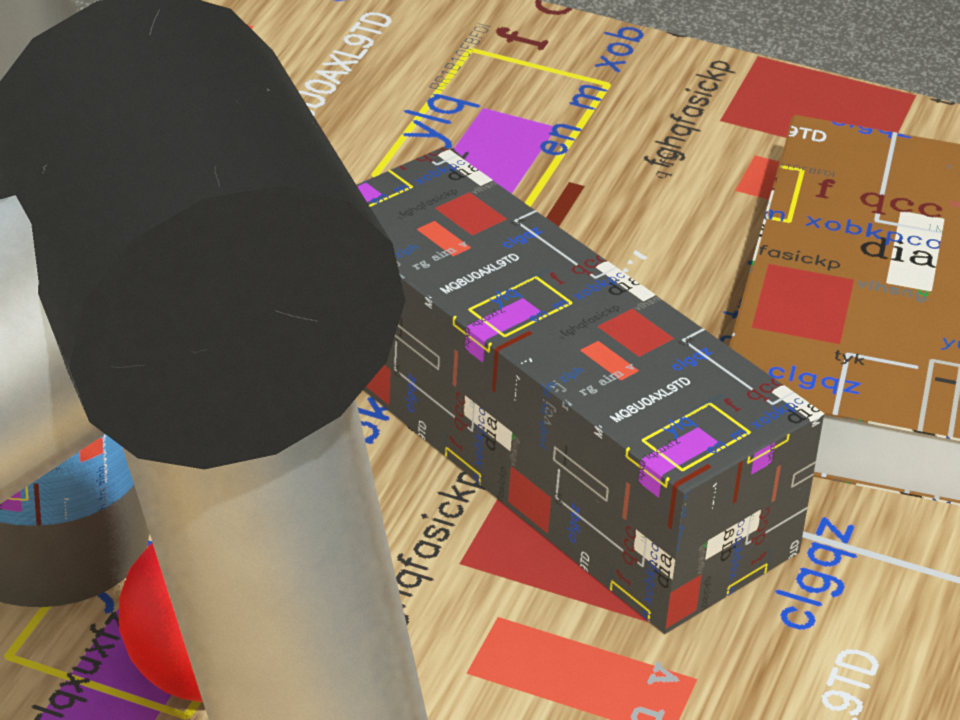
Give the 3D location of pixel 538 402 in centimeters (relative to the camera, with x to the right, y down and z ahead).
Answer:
(2.1, 1.5, 93.9)

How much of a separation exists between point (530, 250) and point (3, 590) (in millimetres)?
239

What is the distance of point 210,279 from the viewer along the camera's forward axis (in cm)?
51.2

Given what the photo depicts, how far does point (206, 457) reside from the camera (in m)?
0.541

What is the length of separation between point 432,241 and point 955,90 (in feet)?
6.335

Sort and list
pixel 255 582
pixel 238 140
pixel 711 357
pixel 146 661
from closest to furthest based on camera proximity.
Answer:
pixel 238 140 → pixel 255 582 → pixel 146 661 → pixel 711 357

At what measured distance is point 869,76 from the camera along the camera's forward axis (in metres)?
2.846

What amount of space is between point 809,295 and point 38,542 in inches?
13.07

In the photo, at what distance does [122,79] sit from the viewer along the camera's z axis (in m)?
0.533

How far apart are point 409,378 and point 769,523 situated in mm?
155

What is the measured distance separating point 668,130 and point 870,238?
14.8 cm

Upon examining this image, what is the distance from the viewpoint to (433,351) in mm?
981

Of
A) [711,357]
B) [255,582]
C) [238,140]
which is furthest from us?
[711,357]

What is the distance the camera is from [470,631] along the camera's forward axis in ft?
3.054

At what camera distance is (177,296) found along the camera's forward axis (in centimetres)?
51.2

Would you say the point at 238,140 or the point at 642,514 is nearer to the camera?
the point at 238,140

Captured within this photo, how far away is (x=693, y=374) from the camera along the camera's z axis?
94.1 cm

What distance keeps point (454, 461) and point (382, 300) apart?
1.542 ft

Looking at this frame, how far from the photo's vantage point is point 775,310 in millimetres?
1035

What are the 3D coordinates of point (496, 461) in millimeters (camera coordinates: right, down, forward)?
(6, 38, 976)

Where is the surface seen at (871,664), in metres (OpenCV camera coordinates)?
(0.141, 0.110, 0.929)

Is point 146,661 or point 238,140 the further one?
point 146,661

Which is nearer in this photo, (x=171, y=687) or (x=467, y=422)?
(x=171, y=687)
